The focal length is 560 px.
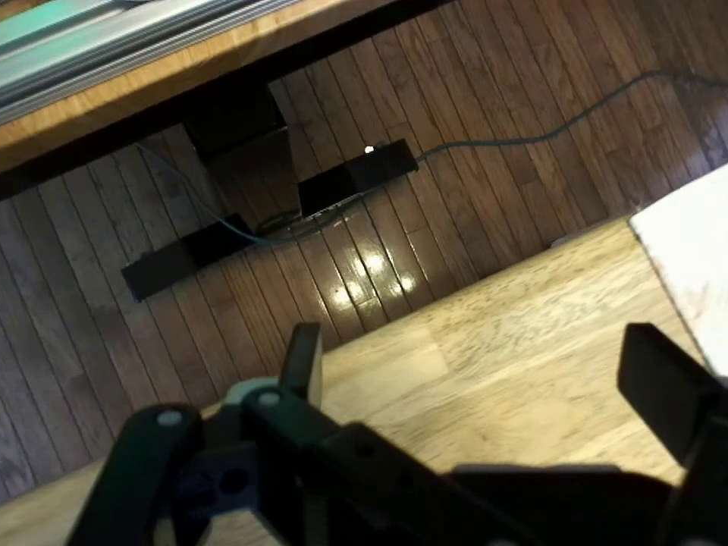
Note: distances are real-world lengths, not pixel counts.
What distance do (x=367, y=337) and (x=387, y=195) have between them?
0.99m

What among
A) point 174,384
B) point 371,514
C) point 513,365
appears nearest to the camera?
point 371,514

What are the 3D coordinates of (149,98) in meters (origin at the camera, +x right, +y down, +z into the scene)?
(-0.151, -0.122, 0.393)

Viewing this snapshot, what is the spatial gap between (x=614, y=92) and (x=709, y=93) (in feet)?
0.80

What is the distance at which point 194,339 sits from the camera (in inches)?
47.88

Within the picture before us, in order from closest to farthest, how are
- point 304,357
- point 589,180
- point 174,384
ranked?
1. point 304,357
2. point 174,384
3. point 589,180

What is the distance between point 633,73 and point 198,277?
3.773 feet

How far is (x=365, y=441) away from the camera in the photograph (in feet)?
0.31

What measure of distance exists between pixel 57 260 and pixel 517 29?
3.892ft

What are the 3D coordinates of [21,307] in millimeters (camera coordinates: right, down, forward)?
(-731, 74, 1194)

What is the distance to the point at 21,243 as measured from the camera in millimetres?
1208

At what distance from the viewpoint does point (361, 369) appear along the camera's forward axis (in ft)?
1.04

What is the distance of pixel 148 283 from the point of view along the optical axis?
3.750 ft

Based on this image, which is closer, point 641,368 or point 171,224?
point 641,368

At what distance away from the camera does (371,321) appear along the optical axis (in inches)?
49.59

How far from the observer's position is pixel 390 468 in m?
0.09

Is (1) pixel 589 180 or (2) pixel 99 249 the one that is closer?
(2) pixel 99 249

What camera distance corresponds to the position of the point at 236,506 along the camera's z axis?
0.12 metres

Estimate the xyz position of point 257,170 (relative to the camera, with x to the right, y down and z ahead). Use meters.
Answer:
(-0.133, -0.128, 0.698)

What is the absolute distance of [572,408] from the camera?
0.33 m

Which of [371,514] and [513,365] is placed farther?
[513,365]

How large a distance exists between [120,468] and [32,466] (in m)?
1.30

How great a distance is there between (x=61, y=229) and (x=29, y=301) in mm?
167
